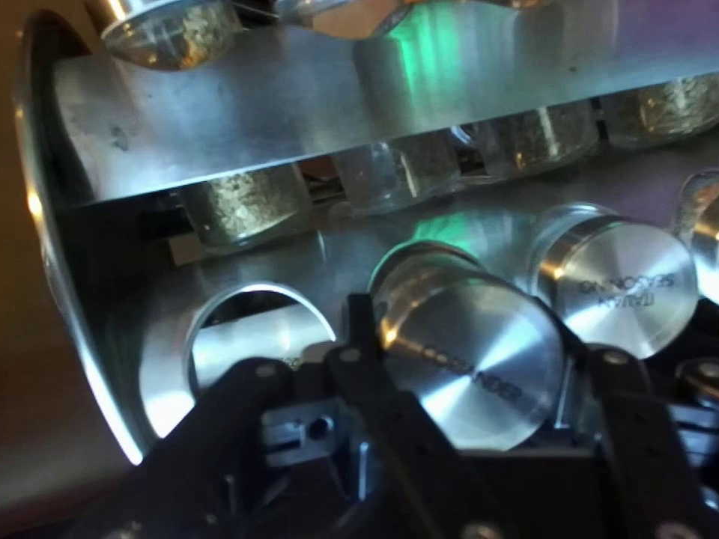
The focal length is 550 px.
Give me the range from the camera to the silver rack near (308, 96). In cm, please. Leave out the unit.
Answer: 17
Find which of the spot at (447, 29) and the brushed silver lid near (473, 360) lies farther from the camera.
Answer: spot at (447, 29)
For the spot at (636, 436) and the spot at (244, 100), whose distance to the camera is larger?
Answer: spot at (244, 100)
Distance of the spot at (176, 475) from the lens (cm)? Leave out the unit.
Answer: 9
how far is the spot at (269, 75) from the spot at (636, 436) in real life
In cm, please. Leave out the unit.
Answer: 13
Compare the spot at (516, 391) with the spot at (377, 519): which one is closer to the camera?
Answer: spot at (377, 519)
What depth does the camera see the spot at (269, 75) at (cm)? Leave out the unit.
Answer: 17
